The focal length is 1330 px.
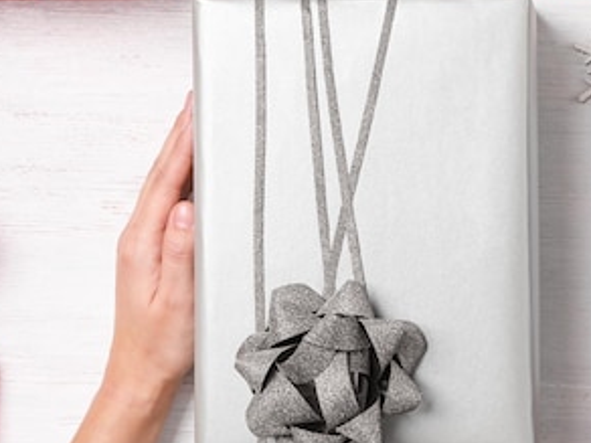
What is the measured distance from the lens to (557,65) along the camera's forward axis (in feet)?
3.59

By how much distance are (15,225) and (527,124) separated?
46 centimetres

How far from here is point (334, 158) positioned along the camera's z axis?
98cm

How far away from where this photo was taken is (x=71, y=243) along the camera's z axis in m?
1.15

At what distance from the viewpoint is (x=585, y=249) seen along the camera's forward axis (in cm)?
111

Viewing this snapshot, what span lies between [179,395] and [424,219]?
294 mm

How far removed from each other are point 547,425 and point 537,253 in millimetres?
187

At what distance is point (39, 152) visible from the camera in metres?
1.15

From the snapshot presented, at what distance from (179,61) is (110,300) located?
8.3 inches

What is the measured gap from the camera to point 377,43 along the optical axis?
97 cm

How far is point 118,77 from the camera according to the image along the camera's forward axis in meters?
1.14

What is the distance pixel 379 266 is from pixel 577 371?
0.24 m

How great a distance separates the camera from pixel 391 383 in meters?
0.97

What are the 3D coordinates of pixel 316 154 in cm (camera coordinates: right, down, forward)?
(2, -5, 98)

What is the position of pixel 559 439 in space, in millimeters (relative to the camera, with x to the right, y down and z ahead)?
(221, 183, 1120)

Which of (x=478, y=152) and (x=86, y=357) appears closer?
(x=478, y=152)

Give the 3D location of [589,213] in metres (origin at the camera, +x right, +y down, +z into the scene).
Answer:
(0.25, -0.01, 1.10)

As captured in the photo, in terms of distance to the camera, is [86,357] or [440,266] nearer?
[440,266]

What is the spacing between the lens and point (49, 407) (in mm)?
1161

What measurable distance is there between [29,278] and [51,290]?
0.07 feet
